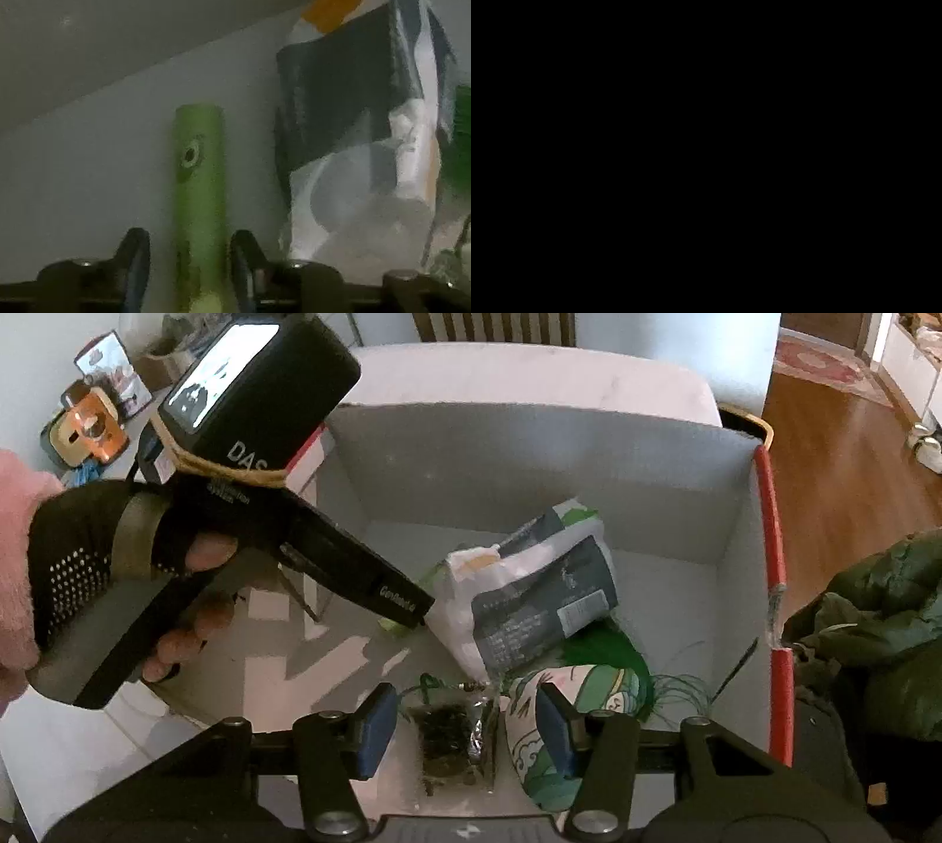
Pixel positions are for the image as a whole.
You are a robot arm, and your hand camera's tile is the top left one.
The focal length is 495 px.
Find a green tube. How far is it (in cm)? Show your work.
Pixel: (198, 218)
Endpoints: (174, 223), (228, 222)
Size in the image = sqrt((228 - 174)^2 + (223 - 222)^2) = 54 px
True size ≈ 1.7 cm
Depth = focal length * true size / size in the image = 495 * 1.7 / 54 = 15.6 cm
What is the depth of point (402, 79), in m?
0.12
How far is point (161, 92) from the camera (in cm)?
17.9
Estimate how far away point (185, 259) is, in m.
0.15
